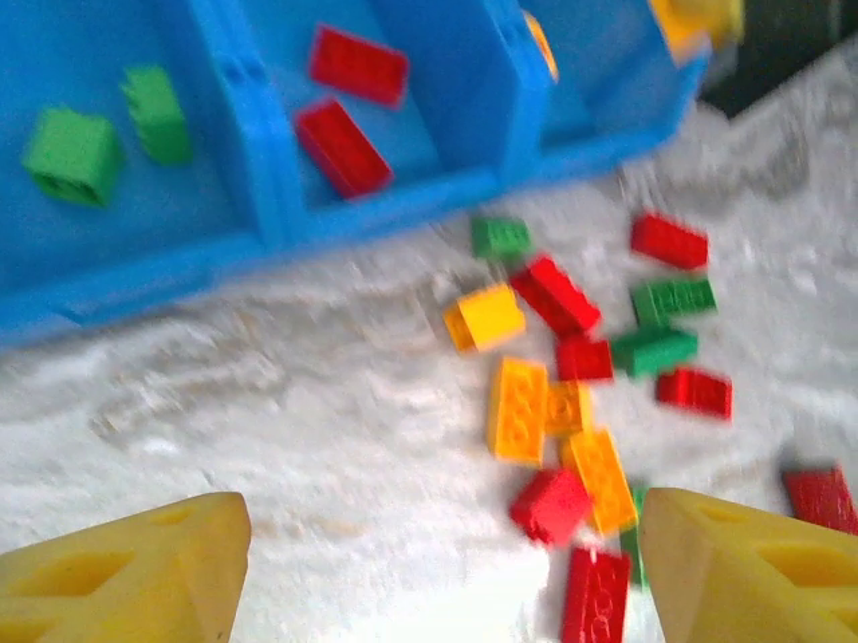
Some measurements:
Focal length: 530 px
### If the image were flipped so that left becomes right, which side of the green lego at (x=73, y=160) would the green brick at (x=650, y=348) be on, right or left?
left

### Which side of the red lego at (x=350, y=63), right or left, should a spoon go if it must sit between the red lego at (x=350, y=63) and the green lego at (x=73, y=160) in the picture?
left

### To move the view from the green brick at (x=650, y=348) over to the red lego at (x=350, y=63), should the camera pan right or left?
left

